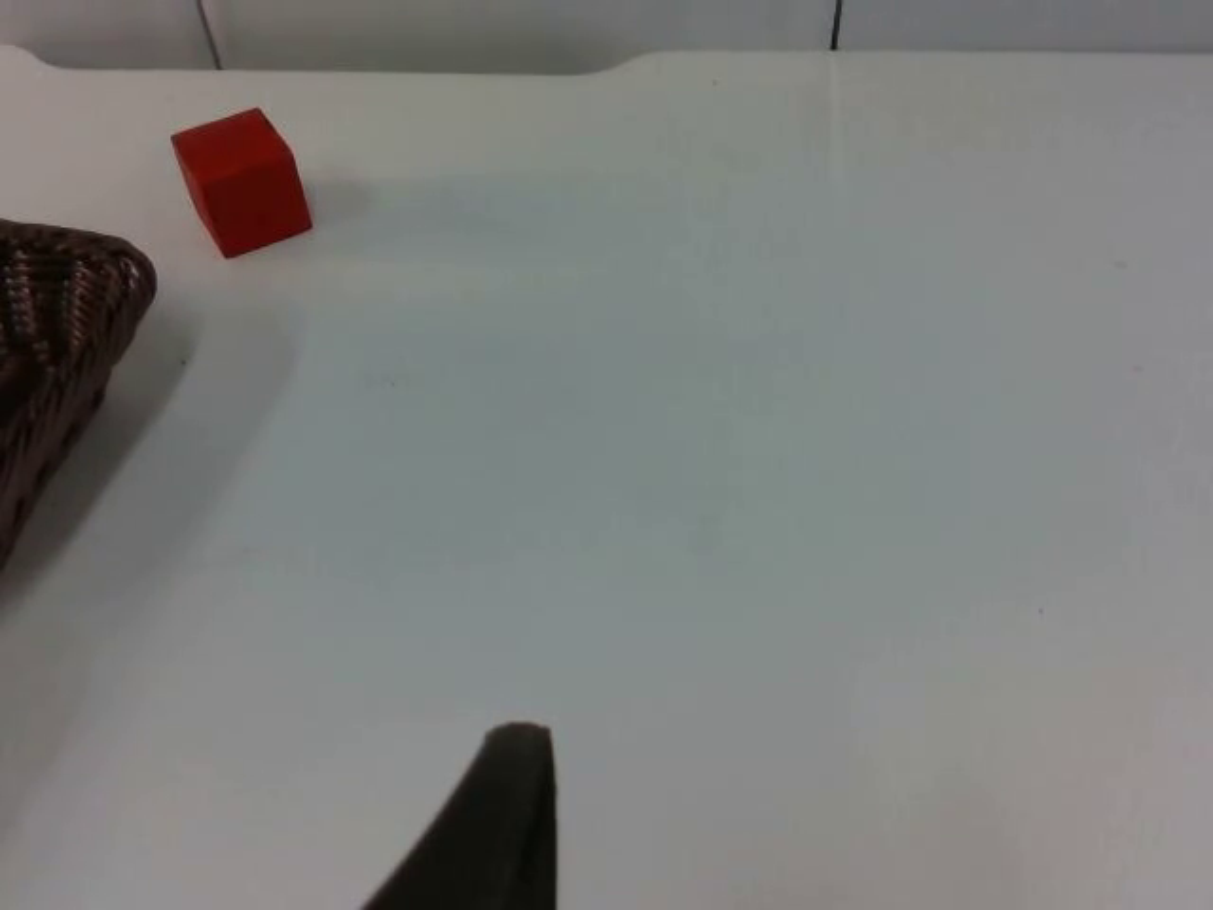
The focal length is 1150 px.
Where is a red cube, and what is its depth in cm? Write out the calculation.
Position in the image: (239, 181)
Edge pixels: (222, 118), (264, 246)
Apparent size = √((264 - 222)² + (246 - 118)²) = 135 px
Real size ≈ 6.7 cm
Depth = focal length × real size / apparent size = 1150 × 6.7 / 135 = 57.1 cm
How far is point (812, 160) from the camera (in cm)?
65.2
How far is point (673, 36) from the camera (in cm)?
72.8
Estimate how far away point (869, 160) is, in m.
0.65
